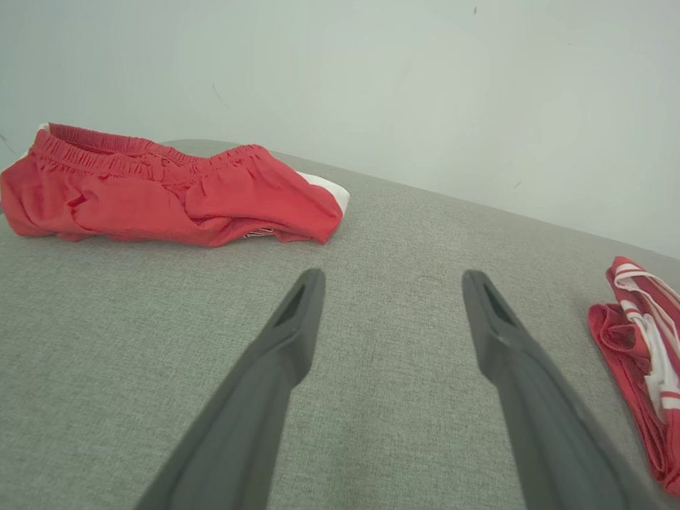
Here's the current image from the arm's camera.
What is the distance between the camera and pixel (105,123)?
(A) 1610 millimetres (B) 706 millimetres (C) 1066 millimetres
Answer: (B)
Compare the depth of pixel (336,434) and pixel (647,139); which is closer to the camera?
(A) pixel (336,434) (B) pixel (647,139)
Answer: (A)
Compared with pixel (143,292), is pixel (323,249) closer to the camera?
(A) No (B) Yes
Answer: (A)
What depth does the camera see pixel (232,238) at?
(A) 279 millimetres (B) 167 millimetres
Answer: (A)
